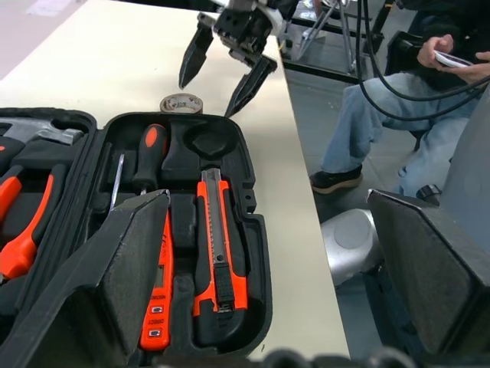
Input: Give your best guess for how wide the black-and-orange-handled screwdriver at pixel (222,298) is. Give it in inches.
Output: From the image, the width of the black-and-orange-handled screwdriver at pixel (222,298) is estimated at 1.4 in.
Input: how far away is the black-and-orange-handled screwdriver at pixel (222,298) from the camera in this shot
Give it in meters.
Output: Along the camera's viewing axis, the black-and-orange-handled screwdriver at pixel (222,298) is 0.201 m out.
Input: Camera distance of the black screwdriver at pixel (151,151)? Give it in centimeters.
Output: From where the picture was taken, the black screwdriver at pixel (151,151) is about 28.5 cm away.
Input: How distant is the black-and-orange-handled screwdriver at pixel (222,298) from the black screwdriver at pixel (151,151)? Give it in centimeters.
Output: The direct distance between the black screwdriver at pixel (151,151) and the black-and-orange-handled screwdriver at pixel (222,298) works out to 15.4 cm.
